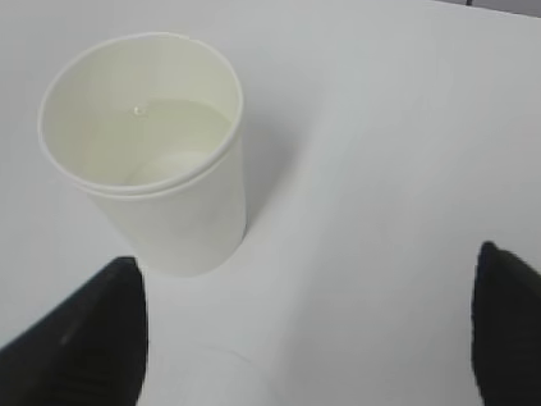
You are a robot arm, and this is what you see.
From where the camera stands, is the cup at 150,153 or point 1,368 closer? point 1,368
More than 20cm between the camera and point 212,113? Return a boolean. true
